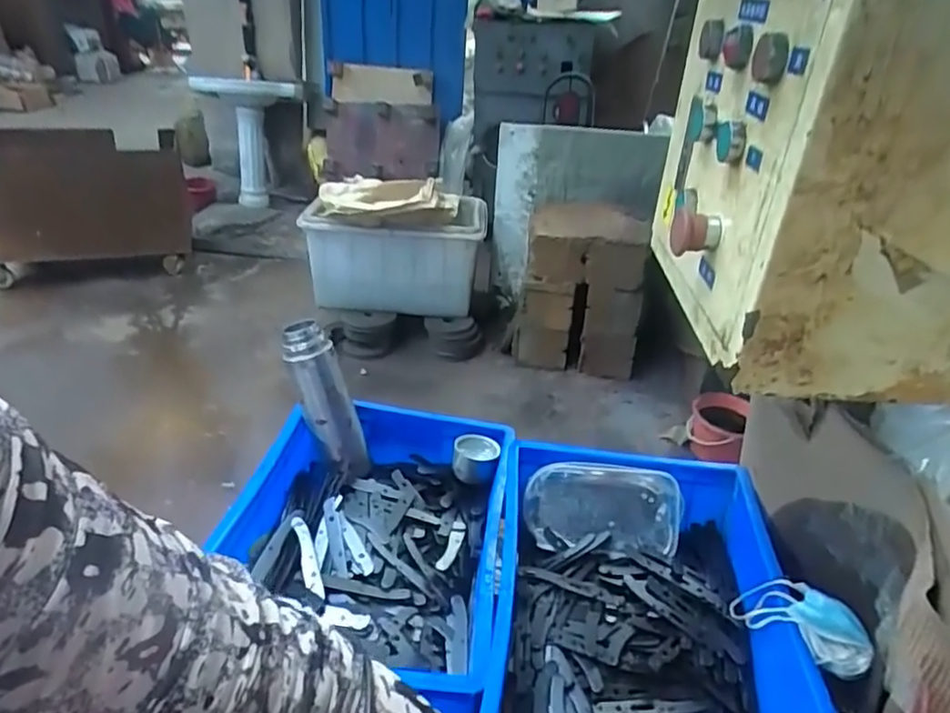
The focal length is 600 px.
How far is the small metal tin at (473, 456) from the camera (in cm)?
82.8
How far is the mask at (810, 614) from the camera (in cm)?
58.7
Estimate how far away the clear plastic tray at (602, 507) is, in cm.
76.3
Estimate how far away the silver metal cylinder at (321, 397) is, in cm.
78.2
